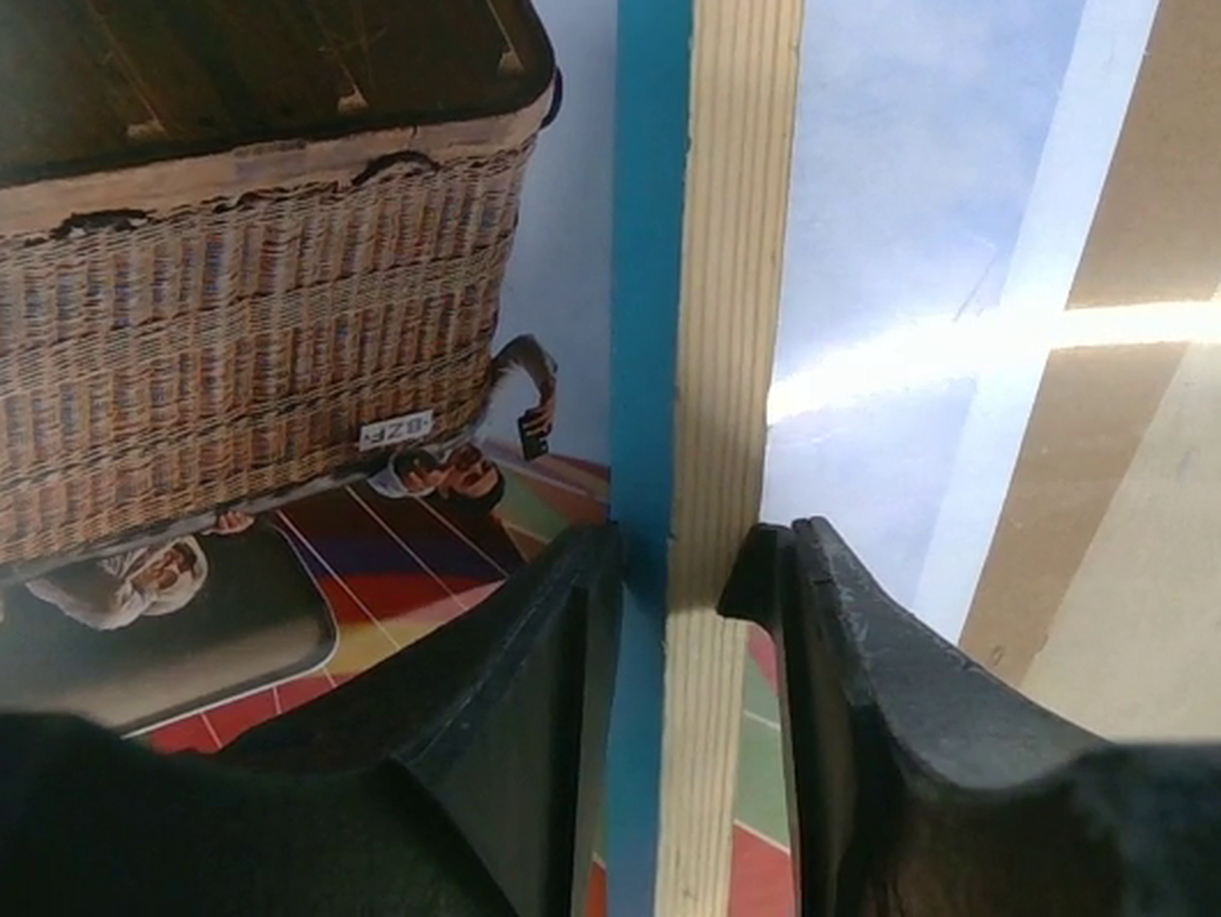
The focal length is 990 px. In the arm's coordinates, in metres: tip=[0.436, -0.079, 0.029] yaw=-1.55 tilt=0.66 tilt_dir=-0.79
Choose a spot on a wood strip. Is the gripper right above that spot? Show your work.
Wood strip: at (747, 231)
Going straight down, the gripper lands at: (700, 541)
Error right in the image ≈ 0.008 m
Error up in the image ≈ 0.046 m
Image right, in the arm's axes = (cos(yaw), sin(yaw)) = (cos(-1.55), sin(-1.55)) = (0.021, -1.000)
Image up, in the arm's axes = (-sin(yaw), cos(yaw)) = (1.000, 0.021)
Move = error right * image right + error up * image up = 0.008 * (0.021, -1.000) + 0.046 * (1.000, 0.021) = (0.046, -0.007) m
New position = tip + move = (0.436, -0.079) + (0.046, -0.007) = (0.482, -0.086) m
Distance to move = sqrt(0.046^2 + (-0.007)^2) = 0.047 m
Lined up (within 0.02 m)? 0.047 >= 0.02, so no
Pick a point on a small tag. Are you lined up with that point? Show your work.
Small tag: at (408, 427)
Going straight down, the gripper lands at: (700, 541)
Error right in the image ≈ -0.038 m
Error up in the image ≈ 0.023 m
Image right, in the arm's axes = (cos(yaw), sin(yaw)) = (cos(-1.55), sin(-1.55)) = (0.021, -1.000)
Image up, in the arm's axes = (-sin(yaw), cos(yaw)) = (1.000, 0.021)
Move = error right * image right + error up * image up = -0.038 * (0.021, -1.000) + 0.023 * (1.000, 0.021) = (0.022, 0.038) m
New position = tip + move = (0.436, -0.079) + (0.022, 0.038) = (0.458, -0.041) m
Distance to move = sqrt(0.022^2 + 0.038^2) = 0.044 m
Lined up (within 0.02 m)? 0.044 >= 0.02, so no
